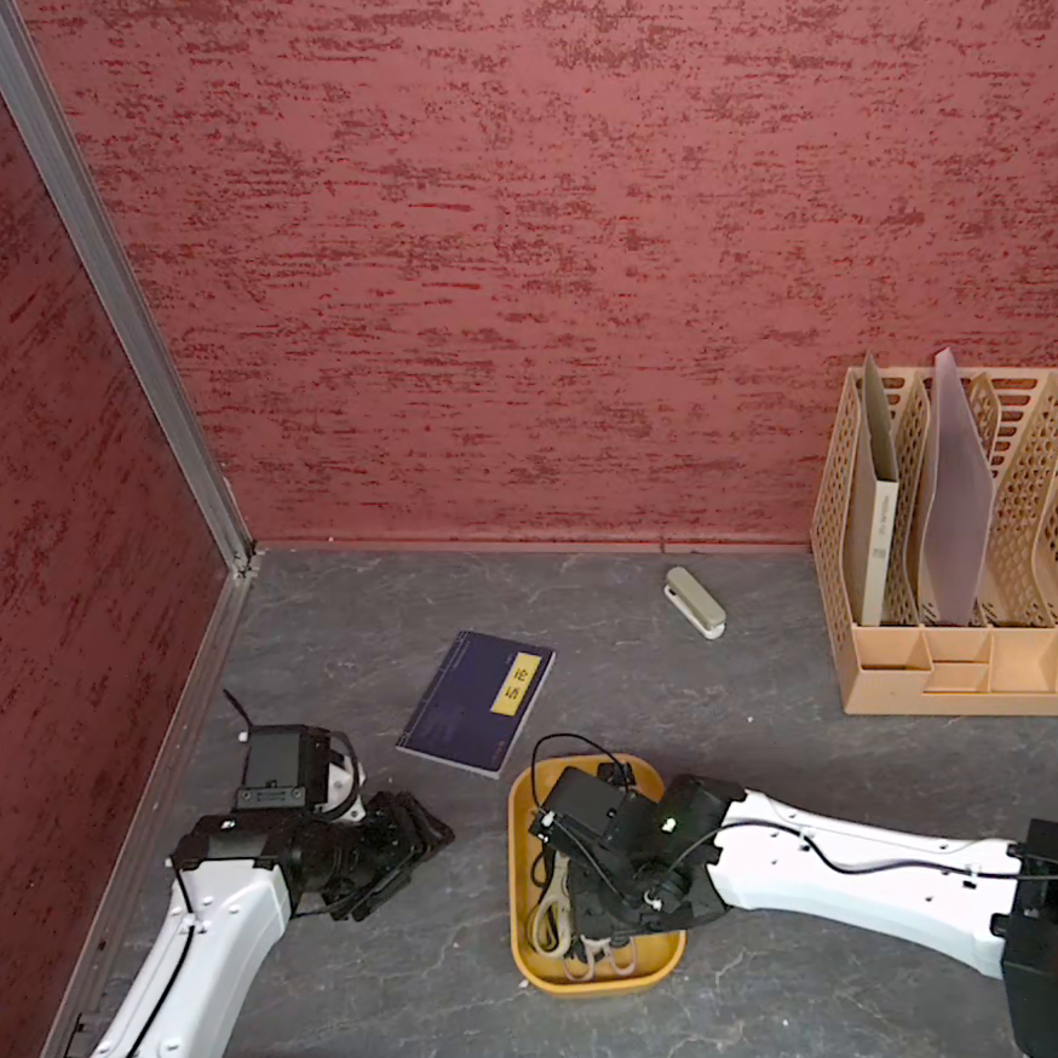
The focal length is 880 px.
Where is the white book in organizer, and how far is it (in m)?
(878, 477), 0.884 m
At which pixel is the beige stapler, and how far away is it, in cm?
(683, 590), 115.0 cm
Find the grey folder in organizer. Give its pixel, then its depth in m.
(959, 525), 1.047 m
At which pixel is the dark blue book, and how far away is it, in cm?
(469, 719), 104.3 cm
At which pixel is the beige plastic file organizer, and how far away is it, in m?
(958, 528), 1.048 m
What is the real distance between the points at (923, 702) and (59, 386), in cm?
98.9
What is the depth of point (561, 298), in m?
0.97
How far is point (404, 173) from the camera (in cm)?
87.2
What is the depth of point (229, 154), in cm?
86.3
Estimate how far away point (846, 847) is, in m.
0.53
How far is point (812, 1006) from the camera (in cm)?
85.0
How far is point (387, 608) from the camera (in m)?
1.17
